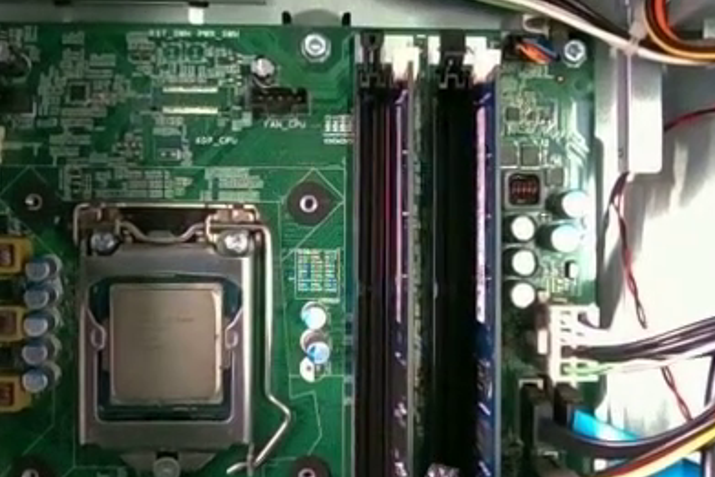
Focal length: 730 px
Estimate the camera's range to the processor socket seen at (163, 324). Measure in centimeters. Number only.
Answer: 19.3
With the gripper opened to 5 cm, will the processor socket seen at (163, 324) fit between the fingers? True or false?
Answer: True.
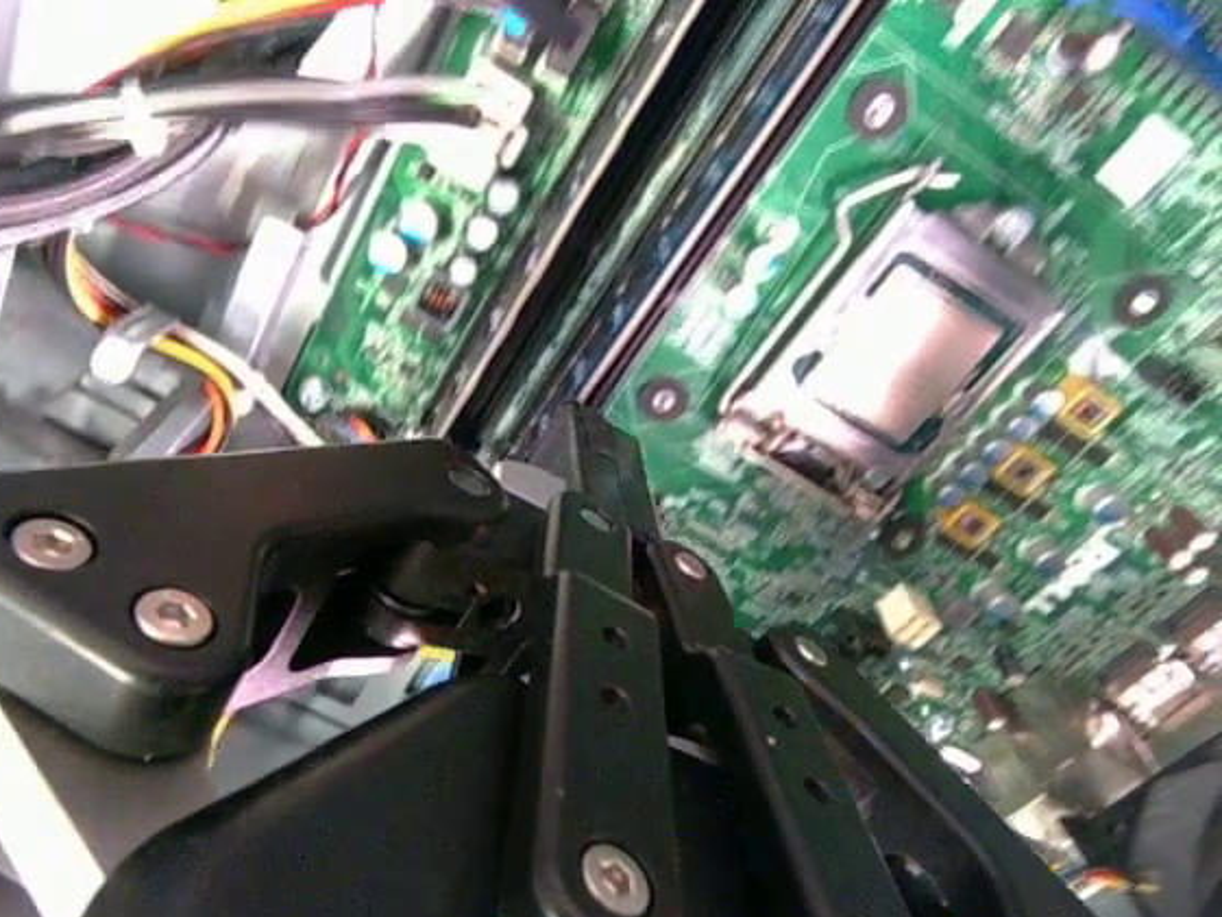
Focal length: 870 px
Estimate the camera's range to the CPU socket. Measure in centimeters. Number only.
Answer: 18.7
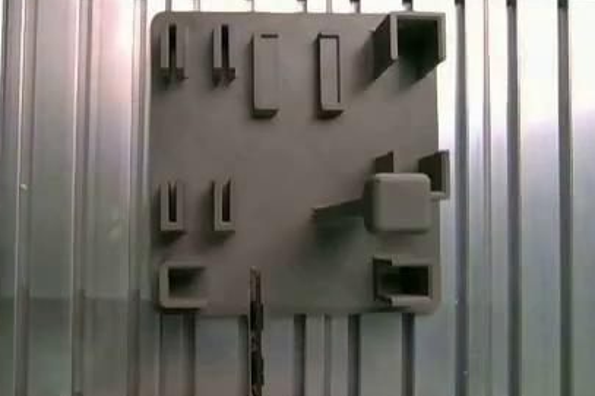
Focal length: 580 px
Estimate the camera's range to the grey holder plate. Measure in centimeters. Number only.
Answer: 41.5
